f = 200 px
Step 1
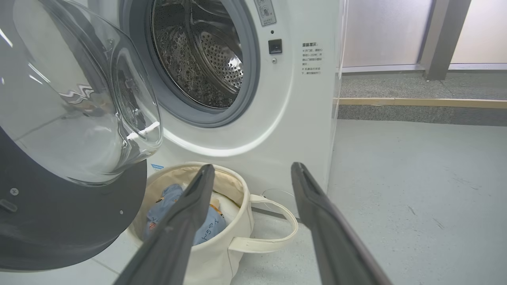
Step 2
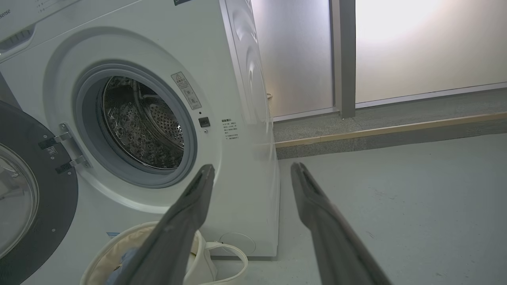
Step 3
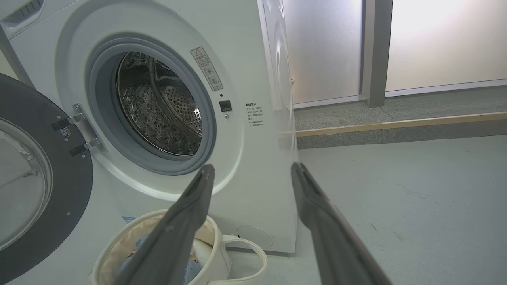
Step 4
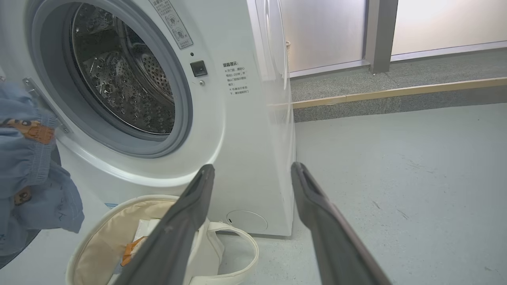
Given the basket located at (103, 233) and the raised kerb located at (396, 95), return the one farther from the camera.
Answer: the raised kerb
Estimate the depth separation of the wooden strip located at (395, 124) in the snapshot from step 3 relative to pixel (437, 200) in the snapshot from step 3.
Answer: 289 mm
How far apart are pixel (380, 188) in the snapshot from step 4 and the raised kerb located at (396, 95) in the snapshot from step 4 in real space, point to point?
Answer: 490 mm
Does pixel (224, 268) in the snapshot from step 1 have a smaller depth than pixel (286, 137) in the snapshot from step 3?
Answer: yes
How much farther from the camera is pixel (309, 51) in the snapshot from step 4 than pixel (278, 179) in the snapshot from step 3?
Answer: 675 mm
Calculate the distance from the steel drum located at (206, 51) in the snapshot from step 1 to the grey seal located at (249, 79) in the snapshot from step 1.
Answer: 462 mm
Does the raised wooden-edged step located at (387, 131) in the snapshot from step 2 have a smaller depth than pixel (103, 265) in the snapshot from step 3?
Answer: no
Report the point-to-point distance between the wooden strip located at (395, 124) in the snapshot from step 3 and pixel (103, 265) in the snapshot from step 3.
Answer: 1207 mm
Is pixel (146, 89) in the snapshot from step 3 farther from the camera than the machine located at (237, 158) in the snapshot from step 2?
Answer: yes
